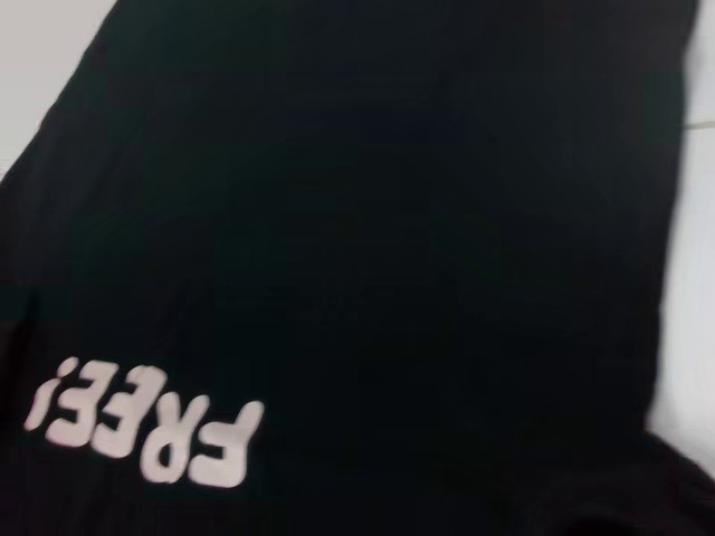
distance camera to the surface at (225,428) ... 14.1 inches
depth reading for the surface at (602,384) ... 11.4 inches
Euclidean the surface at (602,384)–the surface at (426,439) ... 3.2 inches
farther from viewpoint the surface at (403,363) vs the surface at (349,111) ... the surface at (349,111)
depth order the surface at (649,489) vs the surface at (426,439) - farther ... the surface at (426,439)
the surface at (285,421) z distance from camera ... 13.6 inches
